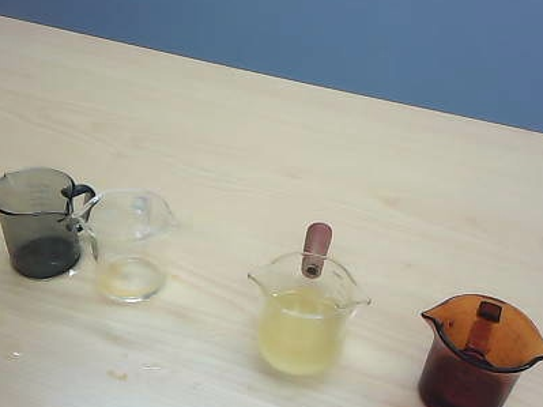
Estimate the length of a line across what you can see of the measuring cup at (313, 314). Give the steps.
Actual span ~ 8.1 cm
Endpoints: (303, 252), (322, 370)
Span in pixels = sqrt((322 - 303)**2 + (370 - 252)**2) = 120 px
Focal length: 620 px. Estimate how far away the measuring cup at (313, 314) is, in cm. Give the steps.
Distance = focal length * actual span / span in pixels = 620 * 8.1 / 120 = 41.9 cm
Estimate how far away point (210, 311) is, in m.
0.441
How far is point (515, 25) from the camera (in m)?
0.615
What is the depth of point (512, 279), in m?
0.485
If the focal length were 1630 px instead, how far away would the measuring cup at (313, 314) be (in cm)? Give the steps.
Distance = focal length * actual span / span in pixels = 1630 * 8.1 / 120 = 110.0 cm
